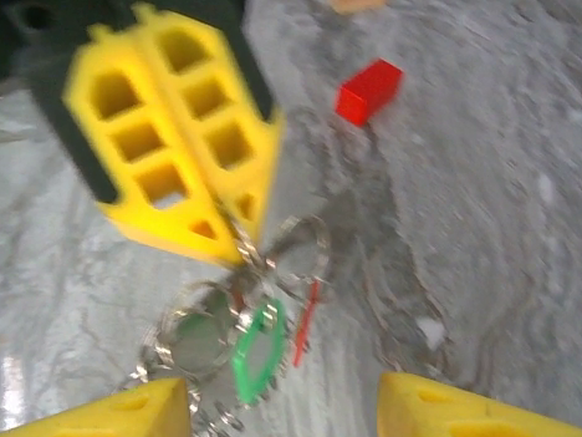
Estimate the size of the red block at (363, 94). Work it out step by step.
Physical span ≈ 6.7 cm
Edges: (340, 115), (395, 67)
Span in pixels = √((395 − 340)² + (115 − 67)²) = 73 px
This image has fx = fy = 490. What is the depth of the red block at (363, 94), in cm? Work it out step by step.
Distance from the camera = focal length × physical span ÷ span in pixels = 490 × 6.7 ÷ 73 = 45.0 cm
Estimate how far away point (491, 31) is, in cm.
53.8
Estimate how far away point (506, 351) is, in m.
0.320
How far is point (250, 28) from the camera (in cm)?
50.5
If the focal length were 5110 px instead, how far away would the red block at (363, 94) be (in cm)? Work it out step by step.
Distance from the camera = focal length × physical span ÷ span in pixels = 5110 × 6.7 ÷ 73 = 469.0 cm
